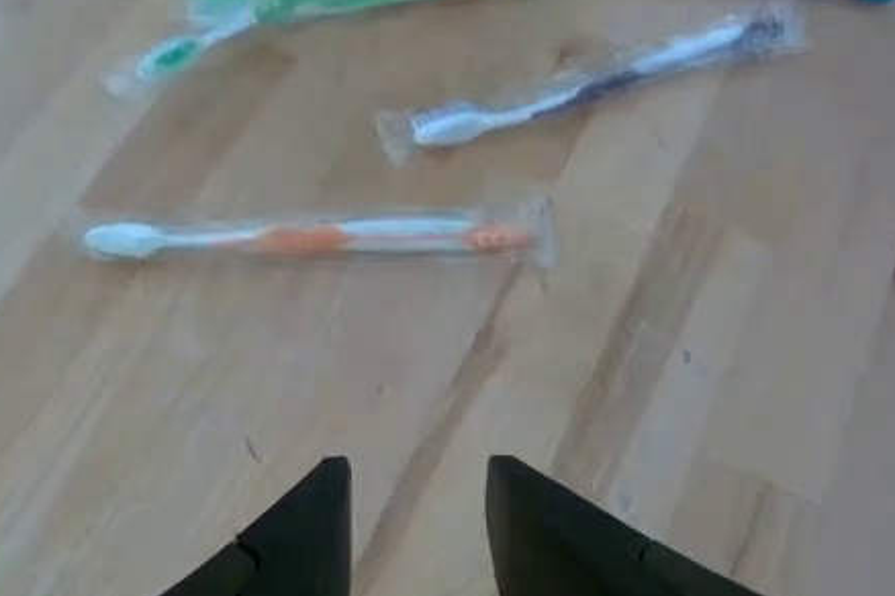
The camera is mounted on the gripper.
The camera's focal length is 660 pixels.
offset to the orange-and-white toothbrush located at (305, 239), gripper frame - 3 centimeters to the left, 1 centimeter up, 19 centimeters forward
